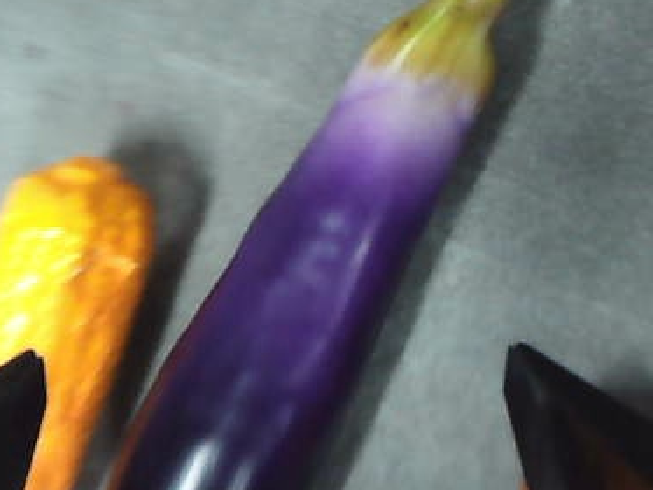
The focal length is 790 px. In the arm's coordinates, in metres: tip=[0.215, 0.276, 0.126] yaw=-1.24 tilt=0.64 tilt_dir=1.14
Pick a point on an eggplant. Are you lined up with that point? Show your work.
Eggplant: at (219, 452)
Where the gripper would land if lowered vertically: (455, 311)
Gap right in the image ≈ -0.046 m
Gap up in the image ≈ -0.032 m
Image right, in the arm's axes = (cos(yaw), sin(yaw)) = (cos(-1.24), sin(-1.24)) = (0.325, -0.946)
Image up, in the arm's axes = (-sin(yaw), cos(yaw)) = (0.946, 0.325)
Move = gap right · image right + gap up · image up = -0.046 · (0.325, -0.946) + (-0.032) · (0.946, 0.325) = (-0.045, 0.033) m
Goal = tip + move = (0.215, 0.276) + (-0.045, 0.033) = (0.170, 0.309) m
Distance to move = √((-0.045)² + 0.033²) = 0.056 m
Lined up (within 0.02 m)? 0.056 ≥ 0.02, so no
